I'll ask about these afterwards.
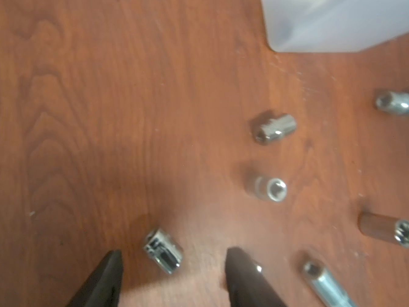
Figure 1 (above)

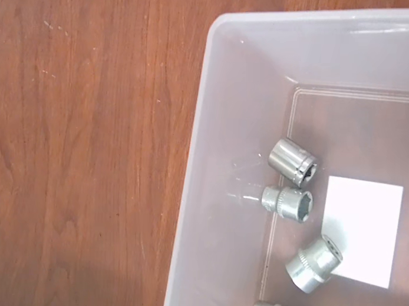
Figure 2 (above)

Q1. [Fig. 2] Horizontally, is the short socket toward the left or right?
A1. right

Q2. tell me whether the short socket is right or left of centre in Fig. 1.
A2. right

